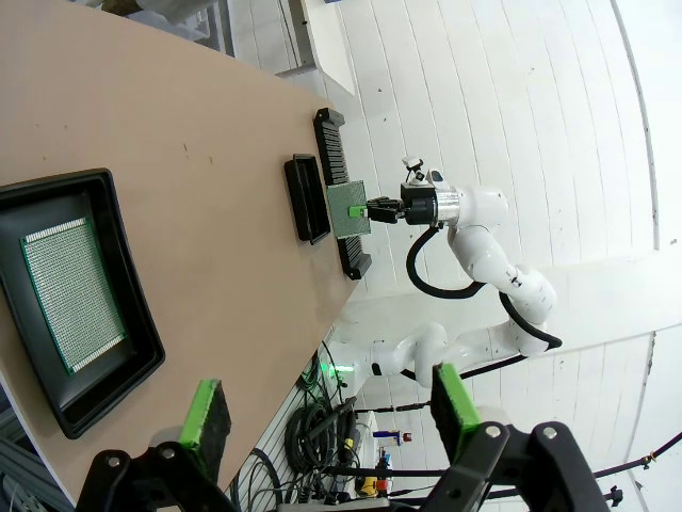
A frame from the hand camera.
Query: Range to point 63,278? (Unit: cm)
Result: 26.4
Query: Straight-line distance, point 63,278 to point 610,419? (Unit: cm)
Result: 308.1
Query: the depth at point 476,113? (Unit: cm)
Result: 194.8
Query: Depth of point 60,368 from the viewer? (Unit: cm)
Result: 24.4
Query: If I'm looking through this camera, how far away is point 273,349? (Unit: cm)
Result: 61.6
